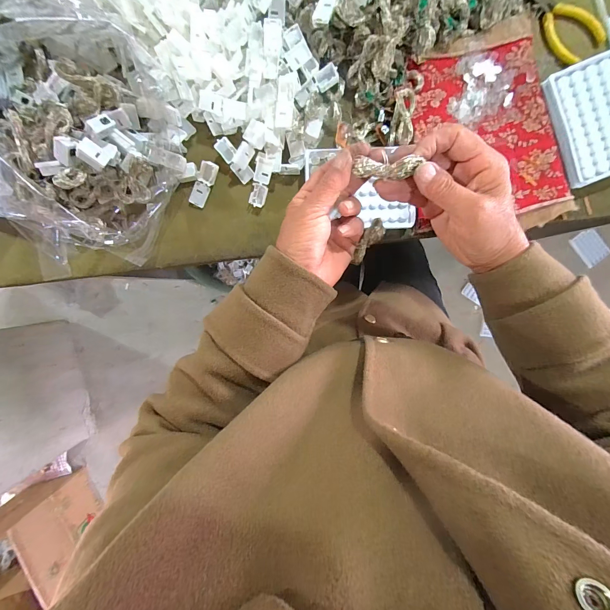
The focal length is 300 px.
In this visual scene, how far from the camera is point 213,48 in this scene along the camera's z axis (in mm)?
329

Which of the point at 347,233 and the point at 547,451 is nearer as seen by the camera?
the point at 547,451

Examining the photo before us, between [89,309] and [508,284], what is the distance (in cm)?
122.5

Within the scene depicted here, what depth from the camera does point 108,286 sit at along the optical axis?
1036mm

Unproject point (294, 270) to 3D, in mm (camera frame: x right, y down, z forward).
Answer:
(-9, -29, 251)

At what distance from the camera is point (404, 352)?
27.4cm

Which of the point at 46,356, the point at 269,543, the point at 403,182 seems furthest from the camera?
the point at 46,356

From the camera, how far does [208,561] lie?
0.499 ft

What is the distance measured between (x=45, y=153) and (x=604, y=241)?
1.44 m

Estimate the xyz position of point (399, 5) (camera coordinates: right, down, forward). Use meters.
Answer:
(0.103, -0.324, 0.321)

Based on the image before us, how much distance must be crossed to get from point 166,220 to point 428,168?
30.7 centimetres

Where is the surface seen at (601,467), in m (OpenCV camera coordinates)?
(0.162, 0.089, 0.162)

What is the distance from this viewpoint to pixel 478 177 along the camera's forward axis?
9.36 inches

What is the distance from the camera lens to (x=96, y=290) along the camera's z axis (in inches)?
40.29

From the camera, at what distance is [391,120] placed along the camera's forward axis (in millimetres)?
357

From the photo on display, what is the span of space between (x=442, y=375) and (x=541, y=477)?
9.4cm

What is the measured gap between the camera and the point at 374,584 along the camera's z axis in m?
0.12

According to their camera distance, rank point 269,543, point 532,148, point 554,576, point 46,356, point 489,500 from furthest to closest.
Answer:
1. point 46,356
2. point 532,148
3. point 269,543
4. point 489,500
5. point 554,576

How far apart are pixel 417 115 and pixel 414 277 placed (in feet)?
0.99

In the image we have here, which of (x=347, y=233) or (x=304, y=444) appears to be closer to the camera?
(x=304, y=444)

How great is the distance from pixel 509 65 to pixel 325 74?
21.0 cm

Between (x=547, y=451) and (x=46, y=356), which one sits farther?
(x=46, y=356)

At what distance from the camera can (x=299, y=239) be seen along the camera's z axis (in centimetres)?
25.1
